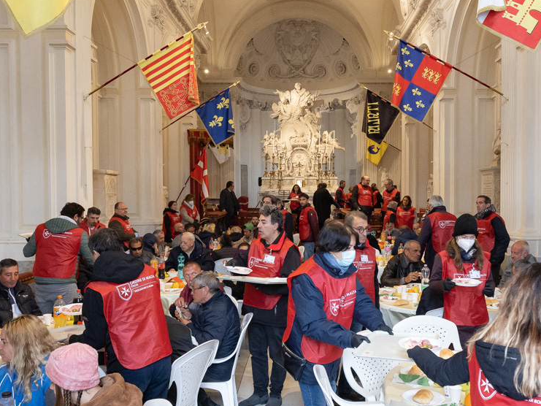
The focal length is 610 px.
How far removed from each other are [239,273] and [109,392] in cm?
428

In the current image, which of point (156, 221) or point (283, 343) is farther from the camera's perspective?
point (156, 221)

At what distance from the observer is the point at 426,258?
27.8 feet

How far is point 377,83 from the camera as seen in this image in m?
25.2

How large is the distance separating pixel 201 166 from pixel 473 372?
17315 mm

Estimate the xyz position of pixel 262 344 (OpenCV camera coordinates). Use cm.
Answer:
(-6, 135, 585)

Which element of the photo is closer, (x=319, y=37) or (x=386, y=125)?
(x=386, y=125)

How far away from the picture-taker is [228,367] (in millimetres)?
5046

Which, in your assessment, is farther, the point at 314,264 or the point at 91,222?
the point at 91,222

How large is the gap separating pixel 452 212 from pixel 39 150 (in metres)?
9.31

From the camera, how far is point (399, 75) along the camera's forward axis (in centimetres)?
1158

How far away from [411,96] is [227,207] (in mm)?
6614

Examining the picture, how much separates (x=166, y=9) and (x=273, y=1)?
10.7 meters

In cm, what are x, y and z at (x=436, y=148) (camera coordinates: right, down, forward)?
(411, -133, 1491)

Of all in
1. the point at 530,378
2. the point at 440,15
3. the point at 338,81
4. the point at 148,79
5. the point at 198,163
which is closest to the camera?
the point at 530,378

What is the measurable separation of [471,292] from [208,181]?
20.9 m

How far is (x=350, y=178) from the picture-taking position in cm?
2669

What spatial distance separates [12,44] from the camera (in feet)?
30.0

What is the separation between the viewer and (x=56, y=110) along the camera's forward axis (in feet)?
30.3

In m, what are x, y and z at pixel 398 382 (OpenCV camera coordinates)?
(0.74, 1.03, 3.46)

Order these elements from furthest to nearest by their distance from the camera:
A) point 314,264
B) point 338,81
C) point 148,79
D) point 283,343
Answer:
1. point 338,81
2. point 148,79
3. point 283,343
4. point 314,264

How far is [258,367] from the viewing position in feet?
19.0

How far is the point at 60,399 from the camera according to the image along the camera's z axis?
274cm
